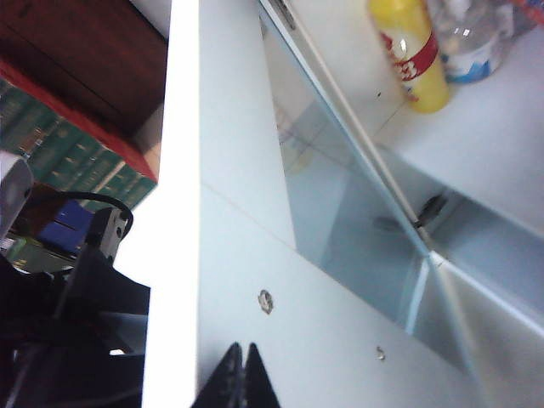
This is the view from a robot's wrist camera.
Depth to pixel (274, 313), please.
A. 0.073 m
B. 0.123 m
B. 0.123 m

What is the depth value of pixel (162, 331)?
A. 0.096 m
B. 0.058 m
A. 0.096 m

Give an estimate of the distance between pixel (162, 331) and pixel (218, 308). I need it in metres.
0.015 m

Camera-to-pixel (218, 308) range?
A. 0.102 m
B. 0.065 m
A. 0.102 m

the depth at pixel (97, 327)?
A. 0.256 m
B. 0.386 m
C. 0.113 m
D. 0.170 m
D. 0.170 m

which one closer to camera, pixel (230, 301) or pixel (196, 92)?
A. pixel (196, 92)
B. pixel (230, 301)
B. pixel (230, 301)

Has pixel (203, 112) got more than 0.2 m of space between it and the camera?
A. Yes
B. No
B. No

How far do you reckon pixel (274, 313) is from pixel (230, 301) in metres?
0.021 m

